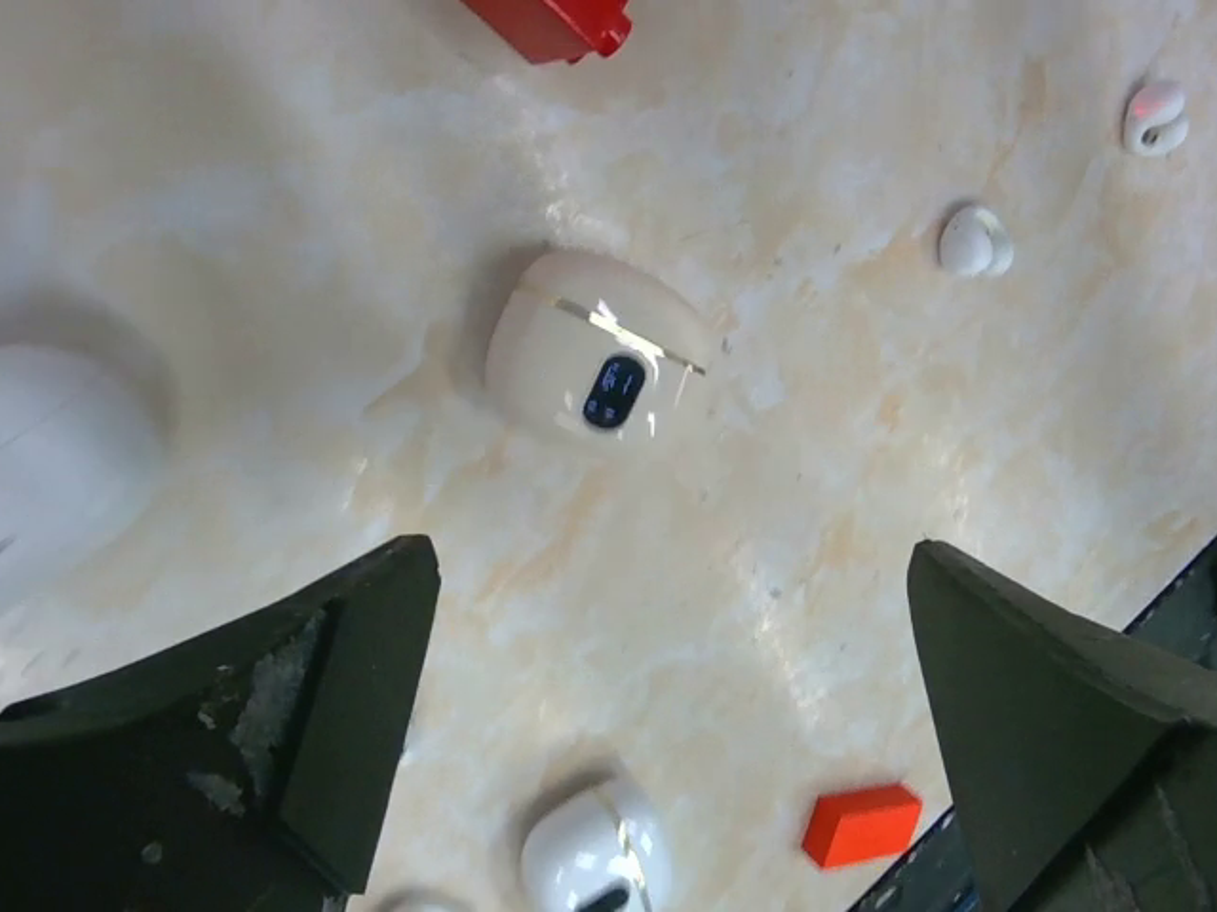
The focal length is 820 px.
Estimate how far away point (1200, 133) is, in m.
0.320
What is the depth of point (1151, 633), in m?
0.425
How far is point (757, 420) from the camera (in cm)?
24.8
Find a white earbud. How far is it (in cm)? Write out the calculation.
Pixel: (1153, 122)
Edge pixels: (1155, 82), (1155, 156)
Size in pixels = 156 - 82 = 74 px
Real size ≈ 2.6 cm
Distance = focal length * real size / size in pixels = 820 * 2.6 / 74 = 28.8 cm
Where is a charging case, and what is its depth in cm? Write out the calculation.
Pixel: (599, 346)
Edge pixels: (576, 441), (634, 268)
Size in pixels = sqrt((634 - 576)^2 + (441 - 268)^2) = 182 px
Real size ≈ 4.2 cm
Distance = focal length * real size / size in pixels = 820 * 4.2 / 182 = 18.9 cm
